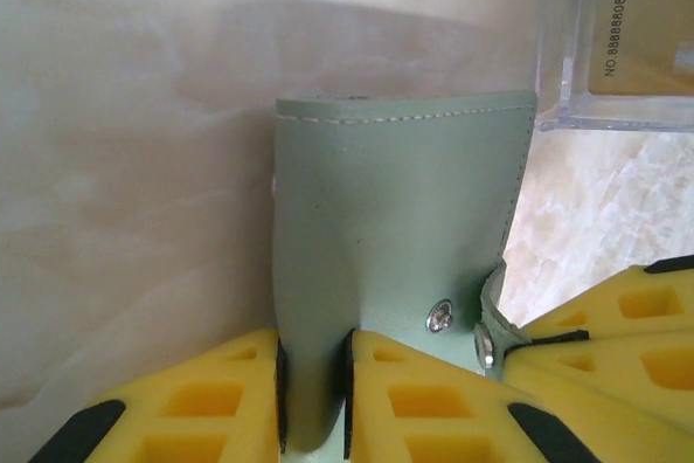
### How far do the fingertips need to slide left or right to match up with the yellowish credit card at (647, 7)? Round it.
The lateral shift required before the jaws line up with the yellowish credit card at (647, 7) is 4 inches to the right.

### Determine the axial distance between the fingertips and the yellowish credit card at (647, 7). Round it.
The forward distance from the fingertips along the gripper's pointing direction to the yellowish credit card at (647, 7) is 3 inches.

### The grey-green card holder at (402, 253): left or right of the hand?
Aligning the TCP with the grey-green card holder at (402, 253) requires a shift to the right.

